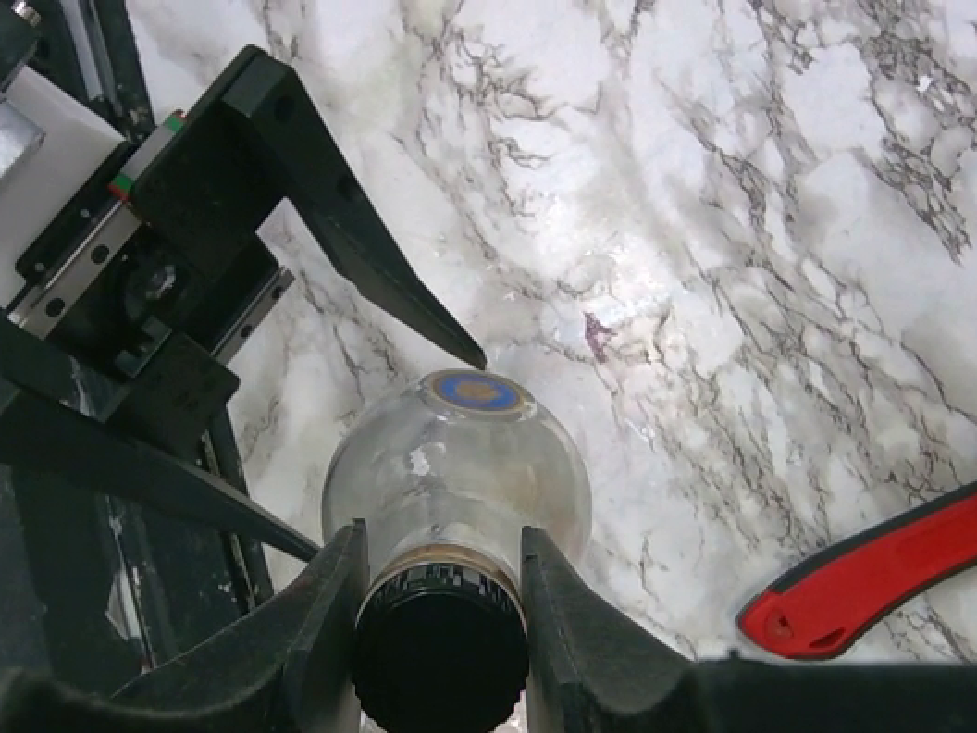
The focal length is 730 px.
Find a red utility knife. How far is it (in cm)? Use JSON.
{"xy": [815, 611], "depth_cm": 31.0}
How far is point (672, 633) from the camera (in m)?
0.343
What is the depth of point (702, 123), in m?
0.373
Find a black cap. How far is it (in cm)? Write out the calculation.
Position in the image: (441, 665)
Edge pixels: (354, 655), (526, 655)
Size in the image = 526 − 354 = 172 px
Actual size ≈ 2.7 cm
Distance = focal length × actual size ÷ size in the image = 730 × 2.7 ÷ 172 = 11.5 cm
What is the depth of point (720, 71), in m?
0.374
